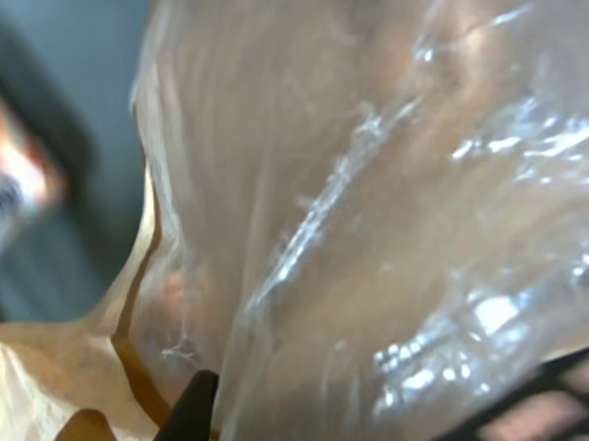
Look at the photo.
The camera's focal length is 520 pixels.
Please compute the straight-line distance between the surface at (124, 38) and the surface at (95, 135). (Unit: cm) Leave out the unit.
3.7
The surface at (95, 135) — depth? (Unit: cm) Leave out the unit.
18.4
what is distance between the surface at (83, 22) and the surface at (97, 10)
(Unit: cm) Leave out the unit.
0.7
What depth does the camera see the surface at (97, 10) at? (Unit: cm) Leave out the unit.
17.7
Estimate the distance between the camera and the surface at (94, 62). (Unit: cm) Leave out the unit.
17.9
distance from the surface at (87, 97) to the surface at (94, 62)? (Unit: cm) Leave out the unit.
1.3
Checking: how far is the surface at (87, 97) from my camera right now? (Unit: cm) Leave out the unit.
18.1
